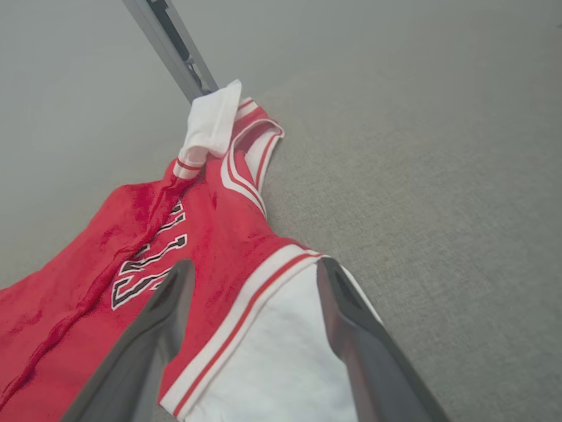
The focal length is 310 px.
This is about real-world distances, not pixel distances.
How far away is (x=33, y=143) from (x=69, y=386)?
617 millimetres

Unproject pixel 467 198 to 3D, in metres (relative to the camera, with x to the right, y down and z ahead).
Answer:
(0.108, -0.007, 0.190)

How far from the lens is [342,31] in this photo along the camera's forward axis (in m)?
0.629

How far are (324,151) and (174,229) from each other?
14.5 cm

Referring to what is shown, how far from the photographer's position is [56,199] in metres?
0.692

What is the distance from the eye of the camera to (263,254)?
0.163 meters

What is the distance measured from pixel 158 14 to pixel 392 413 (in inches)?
26.39

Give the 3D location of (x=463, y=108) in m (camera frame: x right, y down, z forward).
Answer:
(0.133, -0.075, 0.238)

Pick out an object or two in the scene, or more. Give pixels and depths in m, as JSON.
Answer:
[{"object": "garment", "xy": [102, 284], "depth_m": 0.242}]

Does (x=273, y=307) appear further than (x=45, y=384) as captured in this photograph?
No

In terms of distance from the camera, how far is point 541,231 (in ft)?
0.536

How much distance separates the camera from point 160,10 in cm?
53.7

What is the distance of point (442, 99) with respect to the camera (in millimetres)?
253

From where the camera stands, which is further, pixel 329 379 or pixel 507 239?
pixel 507 239

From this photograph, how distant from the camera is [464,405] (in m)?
0.133

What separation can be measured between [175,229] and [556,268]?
0.808ft

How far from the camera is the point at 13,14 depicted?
18.40 inches

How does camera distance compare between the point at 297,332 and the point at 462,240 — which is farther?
the point at 462,240
